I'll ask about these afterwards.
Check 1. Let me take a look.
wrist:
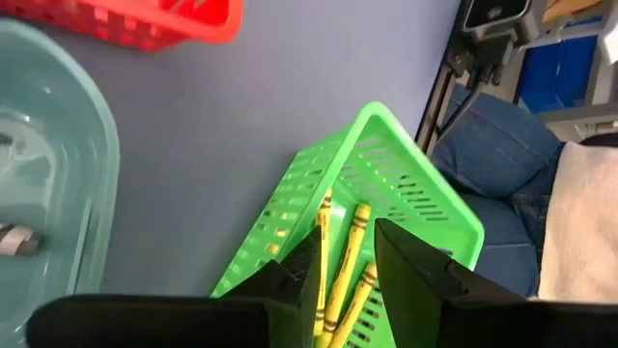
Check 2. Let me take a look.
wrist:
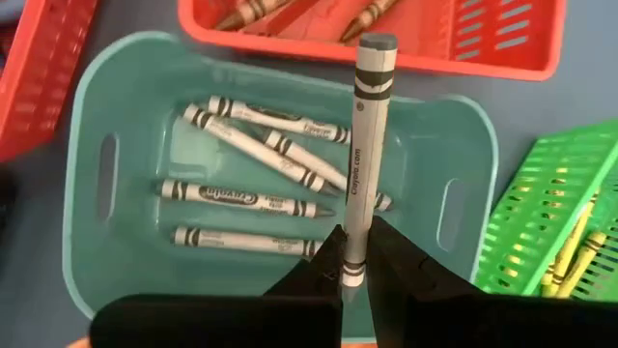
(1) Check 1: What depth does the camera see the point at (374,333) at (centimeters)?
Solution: 18.1 cm.
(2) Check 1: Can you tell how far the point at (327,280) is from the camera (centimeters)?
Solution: 17.7 cm.
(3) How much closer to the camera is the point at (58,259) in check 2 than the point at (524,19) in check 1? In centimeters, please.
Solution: 5.9 cm.
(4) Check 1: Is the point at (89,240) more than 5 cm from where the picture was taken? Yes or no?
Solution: Yes.
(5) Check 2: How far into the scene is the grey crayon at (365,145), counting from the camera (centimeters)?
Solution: 7.8 cm.
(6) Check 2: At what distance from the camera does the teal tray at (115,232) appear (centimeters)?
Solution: 12.3 cm.
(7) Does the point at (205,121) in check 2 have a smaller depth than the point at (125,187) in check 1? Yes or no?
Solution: No.
